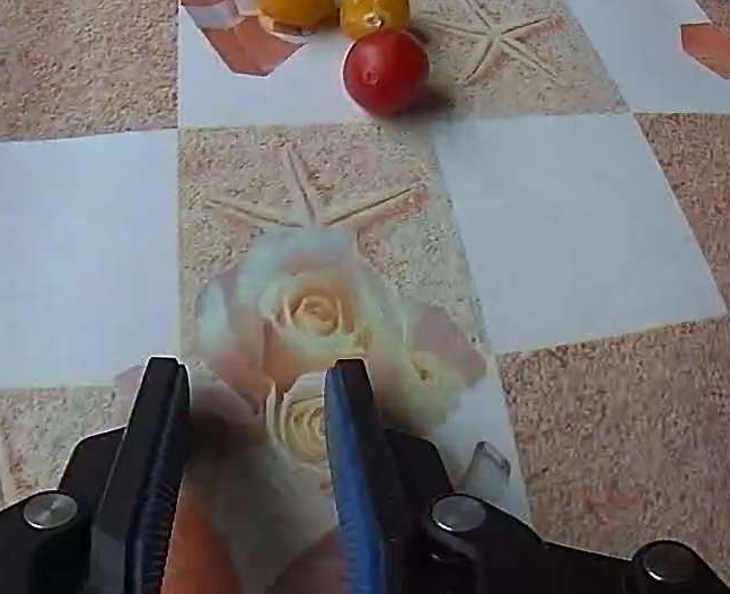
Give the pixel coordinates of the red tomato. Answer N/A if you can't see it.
385,71

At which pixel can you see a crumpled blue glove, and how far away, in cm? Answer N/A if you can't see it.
N/A

